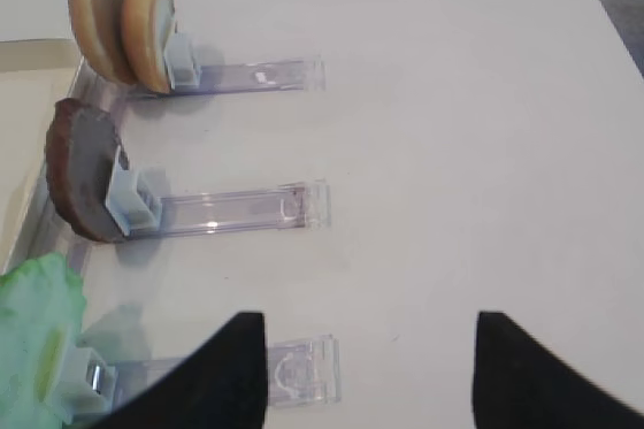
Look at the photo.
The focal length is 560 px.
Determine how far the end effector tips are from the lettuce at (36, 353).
22.8 centimeters
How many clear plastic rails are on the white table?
three rails
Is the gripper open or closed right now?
The gripper is open.
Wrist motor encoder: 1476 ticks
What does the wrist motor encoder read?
The wrist motor encoder reads 1476 ticks.
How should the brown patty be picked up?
gently, without squeezing too hard
